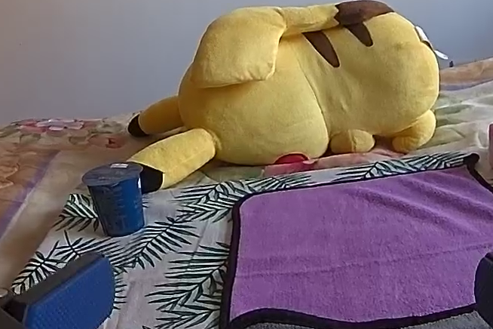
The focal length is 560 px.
Query: With the photo rotated by two full turns, is the blue cup at (115, 200) to the left or right of the yellow plush toy at (309, 79)? Format: JSON
Result: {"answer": "left"}
Query: To tow the yellow plush toy at (309, 79) farther from the blue cup at (115, 200), which way should the robot drag it, left or right? Format: JSON
Result: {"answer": "right"}
Query: Suppose a drawer is sized exactly for the blue cup at (115, 200). Could the yellow plush toy at (309, 79) go in it? Format: JSON
Result: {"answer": "no"}
Query: A horizontal line sweeps down the photo from the top edge. Which of the blue cup at (115, 200) or the yellow plush toy at (309, 79) does it touch first? Format: JSON
Result: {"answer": "the yellow plush toy"}
